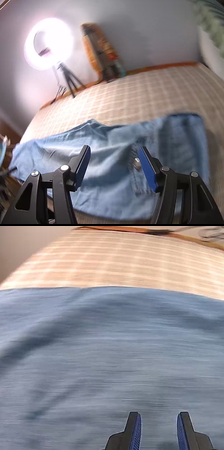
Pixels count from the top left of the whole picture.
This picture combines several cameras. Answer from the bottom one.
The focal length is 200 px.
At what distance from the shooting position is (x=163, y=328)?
0.202m

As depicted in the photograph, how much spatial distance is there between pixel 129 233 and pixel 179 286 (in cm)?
27.5

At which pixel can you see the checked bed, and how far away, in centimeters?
(150,259), 34.3 centimeters

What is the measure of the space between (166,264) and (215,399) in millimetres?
266

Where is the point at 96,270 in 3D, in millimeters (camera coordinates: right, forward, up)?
(-29, 309, 110)

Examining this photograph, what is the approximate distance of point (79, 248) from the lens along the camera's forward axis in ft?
1.276

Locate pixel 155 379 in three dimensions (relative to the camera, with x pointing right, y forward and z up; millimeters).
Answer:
(36, 160, -35)

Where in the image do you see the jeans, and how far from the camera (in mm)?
(150, 359), 175 mm

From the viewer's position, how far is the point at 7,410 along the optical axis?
14.3cm

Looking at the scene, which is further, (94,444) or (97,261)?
(97,261)

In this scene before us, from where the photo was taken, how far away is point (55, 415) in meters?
0.139

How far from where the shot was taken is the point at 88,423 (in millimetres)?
135

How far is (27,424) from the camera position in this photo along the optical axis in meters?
0.135

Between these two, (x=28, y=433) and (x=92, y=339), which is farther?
(x=92, y=339)

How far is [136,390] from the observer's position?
15.4 centimetres

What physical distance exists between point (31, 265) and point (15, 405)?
0.947ft

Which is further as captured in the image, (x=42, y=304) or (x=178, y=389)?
(x=42, y=304)

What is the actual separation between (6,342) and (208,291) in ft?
0.933

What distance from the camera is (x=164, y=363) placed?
17.1cm
